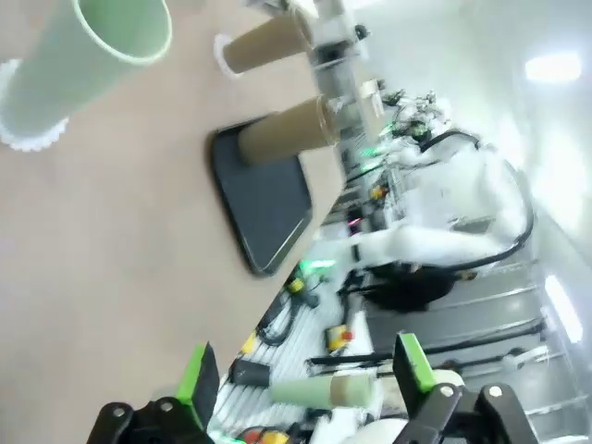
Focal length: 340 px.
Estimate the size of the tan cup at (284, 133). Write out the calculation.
Actual size ≈ 17.2 cm
Edge pixels: (239, 149), (333, 118)
Size in the image = √((333 - 239)² + (149 - 118)²) = 99 px
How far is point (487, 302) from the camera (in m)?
3.480
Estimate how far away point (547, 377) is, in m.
2.222
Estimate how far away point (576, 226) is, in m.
2.166
